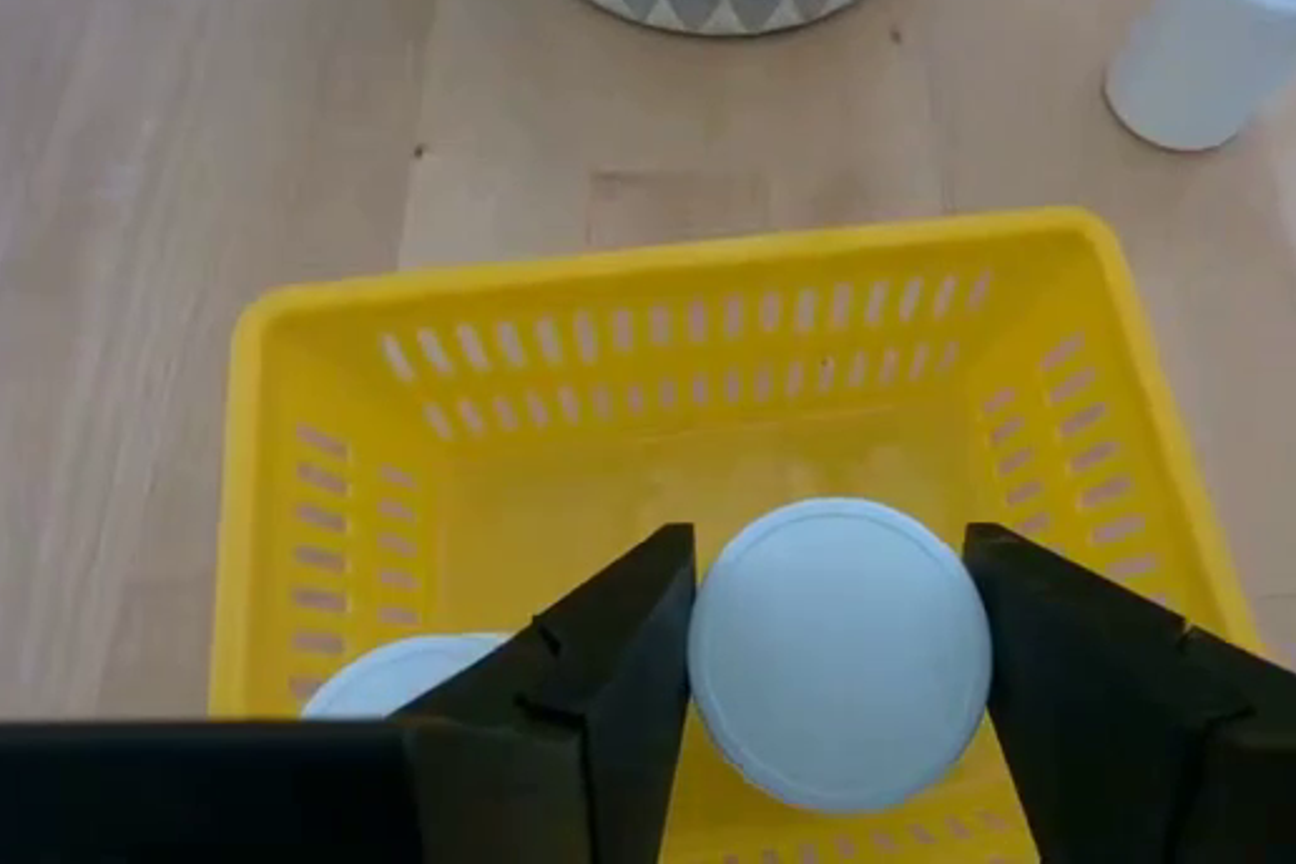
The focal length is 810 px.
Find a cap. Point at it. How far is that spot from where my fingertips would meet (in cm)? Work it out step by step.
Where the fingertips would meet: pixel (830, 553), depth ≈ 10.9 cm
Cap: pixel (769, 676), depth ≈ 9.4 cm
Forward = object depth − fingertip depth = 9.4 − 10.9 = -1.5 cm
Right of the fingertips ≈ -0.8 cm
Down from the fingertips ≈ 1.2 cm
Distance = √(forward² + right² + down²) = √((-1.5)² + (-0.8)² + 1.2²) = 2.1 cm
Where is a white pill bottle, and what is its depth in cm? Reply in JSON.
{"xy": [840, 651], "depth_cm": 9.4}
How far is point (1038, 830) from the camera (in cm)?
8.3
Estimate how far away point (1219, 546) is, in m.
0.131
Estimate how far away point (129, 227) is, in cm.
20.2
